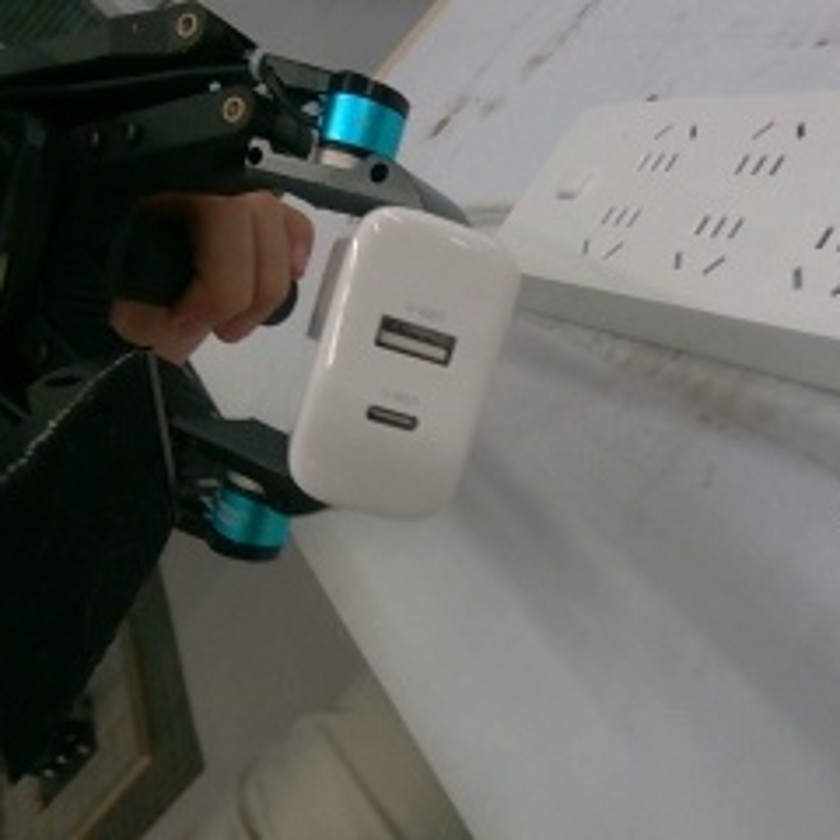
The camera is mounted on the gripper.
Before the grasp: does the small white adapter @ (418, 302) fit within a 4.7 cm grip aperture?
yes
Tell me the actual length of the small white adapter @ (418, 302).
approx. 4.7 cm
Tell me which of the power strip @ (775, 232) and the small white adapter @ (418, 302) is more distant from the lens.
the power strip
